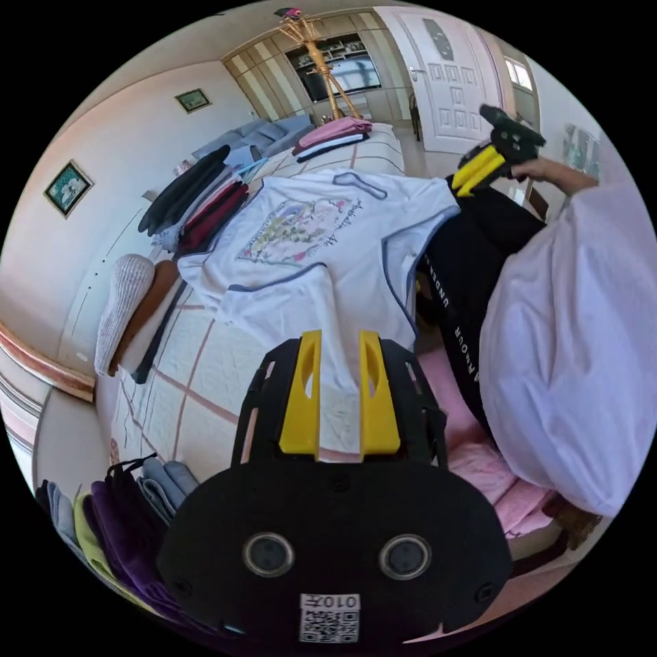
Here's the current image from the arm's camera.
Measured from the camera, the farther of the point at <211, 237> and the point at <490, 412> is the point at <211, 237>.
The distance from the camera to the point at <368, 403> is 7.6 cm.
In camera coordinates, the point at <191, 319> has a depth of 40.5 cm.
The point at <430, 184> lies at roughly 32.3 cm from the camera.
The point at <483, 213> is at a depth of 28.0 cm.
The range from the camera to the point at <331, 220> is 34.3 cm.
